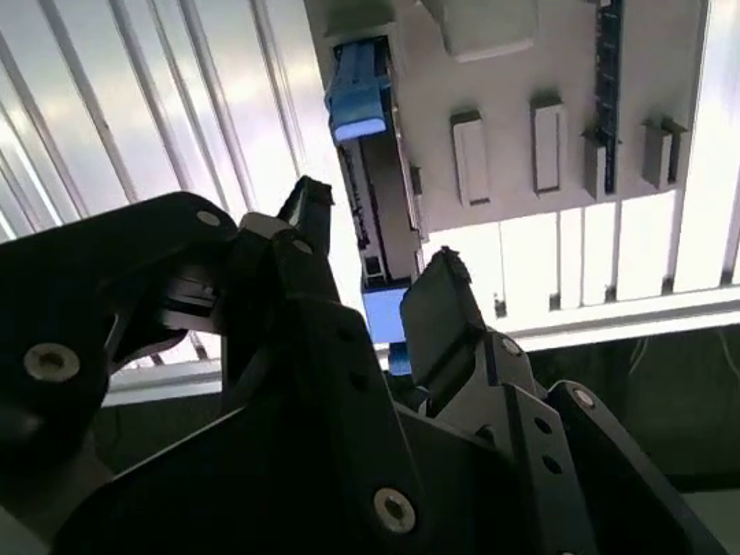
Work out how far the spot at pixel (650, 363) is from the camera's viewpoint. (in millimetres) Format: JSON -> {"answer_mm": 1488}
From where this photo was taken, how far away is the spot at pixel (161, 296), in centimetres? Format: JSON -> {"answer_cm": 9.8}
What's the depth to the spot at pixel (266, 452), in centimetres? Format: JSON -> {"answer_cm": 7.2}
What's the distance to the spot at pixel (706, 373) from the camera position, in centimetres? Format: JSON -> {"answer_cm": 150.5}
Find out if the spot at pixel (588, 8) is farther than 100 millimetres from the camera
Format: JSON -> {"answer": true}
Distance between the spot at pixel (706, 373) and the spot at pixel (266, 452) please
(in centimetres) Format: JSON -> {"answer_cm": 172.0}
